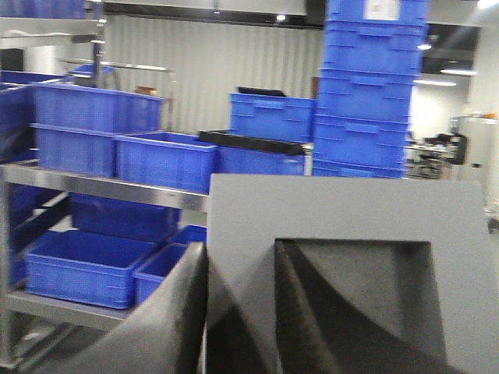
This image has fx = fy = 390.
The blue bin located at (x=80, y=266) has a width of 0.4 m.
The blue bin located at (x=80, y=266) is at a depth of 1.5 m.
